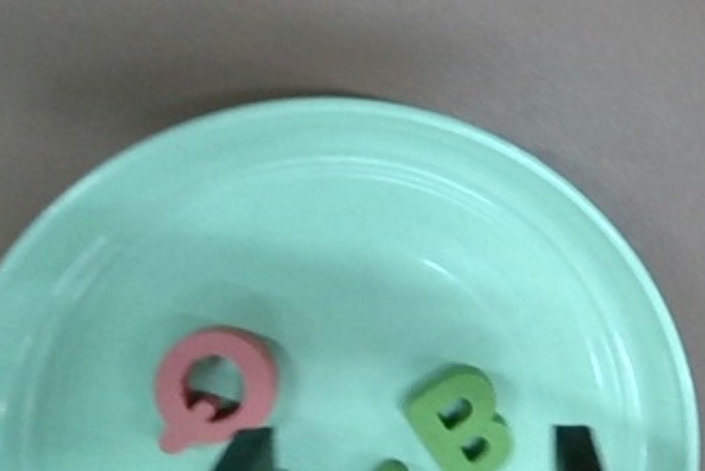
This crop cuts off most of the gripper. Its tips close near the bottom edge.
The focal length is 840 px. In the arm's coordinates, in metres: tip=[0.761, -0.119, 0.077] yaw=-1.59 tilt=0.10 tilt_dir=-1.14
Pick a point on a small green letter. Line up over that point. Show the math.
Small green letter: at (454, 418)
Spot straight below the gripper: (404, 358)
Gap right in the image ≈ 0.014 m
Gap up in the image ≈ -0.018 m
Image right, in the arm's axes = (cos(yaw), sin(yaw)) = (cos(-1.59), sin(-1.59)) = (-0.019, -1.000)
Image up, in the arm's axes = (-sin(yaw), cos(yaw)) = (1.000, -0.019)
Move = gap right × image right + gap up × image up = 0.014 × (-0.019, -1.000) + (-0.018) × (1.000, -0.019) = (-0.018, -0.014) m
New position = tip + move = (0.761, -0.119) + (-0.018, -0.014) = (0.743, -0.133) m
Distance to move = √((-0.018)² + (-0.014)²) = 0.023 m
Lined up already (within 0.02 m)? 0.023 ≥ 0.02, so no
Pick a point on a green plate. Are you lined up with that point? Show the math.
Green plate: at (383, 239)
Spot straight below the gripper: (404, 358)
Gap right in the image ≈ -0.005 m
Gap up in the image ≈ 0.034 m
Image right, in the arm's axes = (cos(yaw), sin(yaw)) = (cos(-1.59), sin(-1.59)) = (-0.019, -1.000)
Image up, in the arm's axes = (-sin(yaw), cos(yaw)) = (1.000, -0.019)
Move = gap right × image right + gap up × image up = -0.005 × (-0.019, -1.000) + 0.034 × (1.000, -0.019) = (0.034, 0.004) m
New position = tip + move = (0.761, -0.119) + (0.034, 0.004) = (0.795, -0.115) m
Distance to move = √(0.034² + 0.004²) = 0.034 m
Lined up (within 0.02 m)? 0.034 ≥ 0.02, so no
